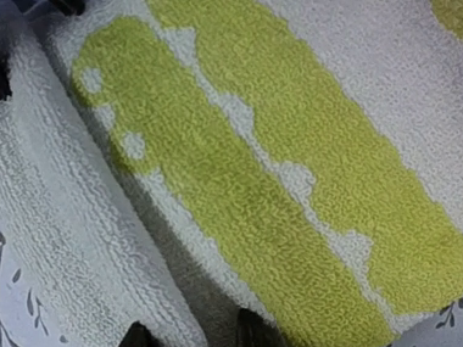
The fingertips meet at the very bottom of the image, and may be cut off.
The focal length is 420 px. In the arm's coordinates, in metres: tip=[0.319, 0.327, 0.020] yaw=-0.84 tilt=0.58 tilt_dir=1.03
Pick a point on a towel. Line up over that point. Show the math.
Towel: pixel (303, 113)
Where the gripper would land: (196, 335)
Error right in the image: about 0.026 m
Error up in the image: about 0.055 m
Image right, in the arm's axes = (cos(yaw), sin(yaw)) = (cos(-0.84), sin(-0.84)) = (0.667, -0.745)
Image up, in the arm's axes = (-sin(yaw), cos(yaw)) = (0.745, 0.667)
Move = error right * image right + error up * image up = 0.026 * (0.667, -0.745) + 0.055 * (0.745, 0.667) = (0.058, 0.017) m
Target = tip + move = (0.319, 0.327) + (0.058, 0.017) = (0.377, 0.344) m
Distance to move = sqrt(0.058^2 + 0.017^2) = 0.060 m
Lined up before the move (within 0.02 m)? 0.060 >= 0.02, so no
